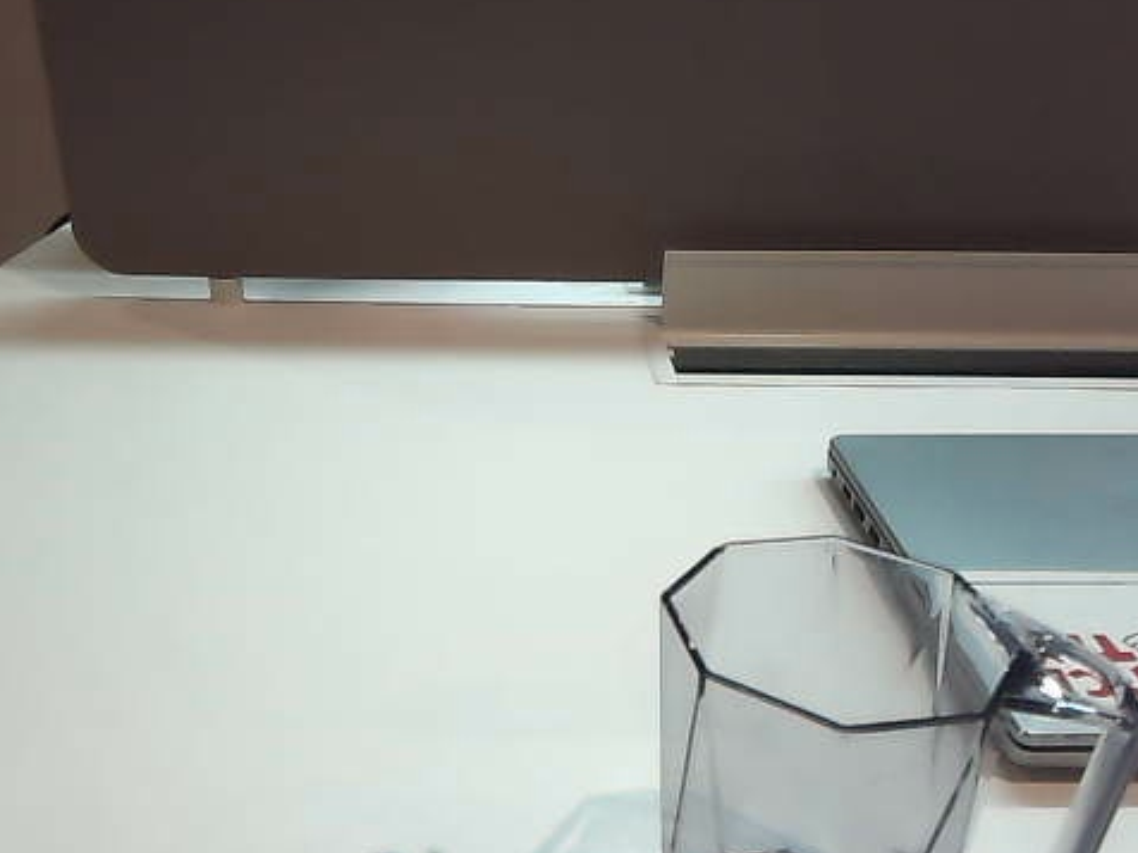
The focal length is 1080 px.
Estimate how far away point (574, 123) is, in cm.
72.0
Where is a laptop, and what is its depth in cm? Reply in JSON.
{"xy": [1120, 538], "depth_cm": 45.1}
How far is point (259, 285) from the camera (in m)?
0.81
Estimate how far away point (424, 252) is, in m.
0.77
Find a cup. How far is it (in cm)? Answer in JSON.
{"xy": [837, 674], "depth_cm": 29.4}
